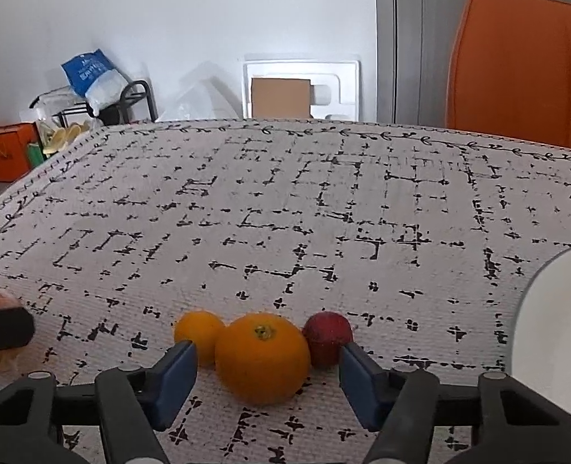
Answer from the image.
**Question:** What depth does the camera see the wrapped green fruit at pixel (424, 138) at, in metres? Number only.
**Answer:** no wrapped green fruit in view

**Question:** What's the depth to the surface at (504, 357), in metres? Number only.
**Answer:** 0.169

**Question:** Does this frame include the patterned table?
**Answer:** yes

